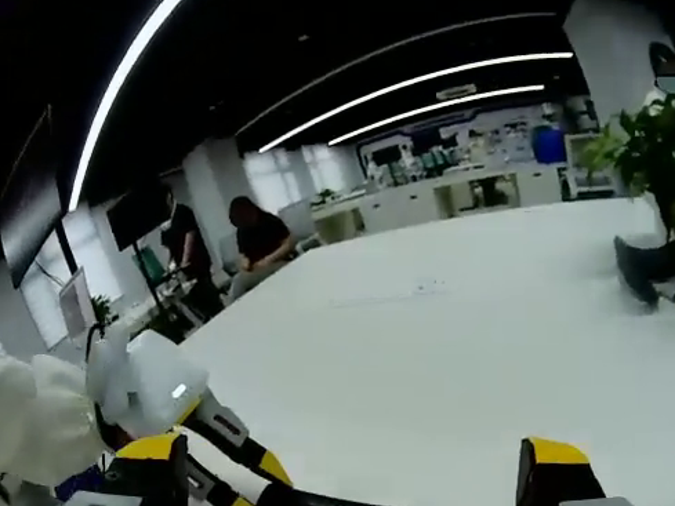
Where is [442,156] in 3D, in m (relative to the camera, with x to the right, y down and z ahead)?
(1.660, -1.621, 4.345)

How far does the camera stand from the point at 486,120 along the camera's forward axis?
4119mm

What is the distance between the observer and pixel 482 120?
4.157 m

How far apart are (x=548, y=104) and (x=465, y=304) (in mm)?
4968

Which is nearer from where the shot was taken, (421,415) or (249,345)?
(421,415)

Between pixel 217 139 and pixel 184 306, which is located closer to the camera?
pixel 184 306

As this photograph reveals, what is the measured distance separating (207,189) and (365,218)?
2129 millimetres

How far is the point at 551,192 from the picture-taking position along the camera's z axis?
1.880 meters

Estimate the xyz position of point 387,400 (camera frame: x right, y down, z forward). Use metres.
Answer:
(0.056, 0.167, 0.297)

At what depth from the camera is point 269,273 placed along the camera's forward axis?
2062mm

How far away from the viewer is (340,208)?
303.2 cm

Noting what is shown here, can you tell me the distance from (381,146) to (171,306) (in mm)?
4412

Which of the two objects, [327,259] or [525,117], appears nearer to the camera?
[327,259]

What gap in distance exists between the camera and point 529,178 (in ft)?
6.448

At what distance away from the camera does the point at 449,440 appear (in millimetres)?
212

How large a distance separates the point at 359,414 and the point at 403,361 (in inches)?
3.90

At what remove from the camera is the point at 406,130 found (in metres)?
4.825

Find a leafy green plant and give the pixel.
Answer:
(666,153)
